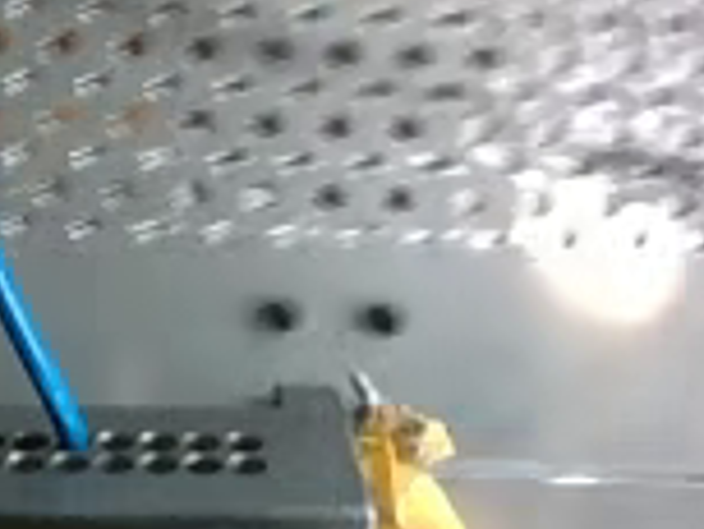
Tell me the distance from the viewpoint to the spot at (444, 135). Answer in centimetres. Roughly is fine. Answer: approximately 43 cm
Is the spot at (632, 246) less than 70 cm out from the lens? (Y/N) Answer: Y
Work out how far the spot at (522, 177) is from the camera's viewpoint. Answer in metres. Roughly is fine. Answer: approximately 0.44 m
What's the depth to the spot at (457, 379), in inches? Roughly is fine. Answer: approximately 17 in
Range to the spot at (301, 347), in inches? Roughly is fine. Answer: approximately 17 in
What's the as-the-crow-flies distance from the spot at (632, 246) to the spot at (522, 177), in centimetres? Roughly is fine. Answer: approximately 4 cm
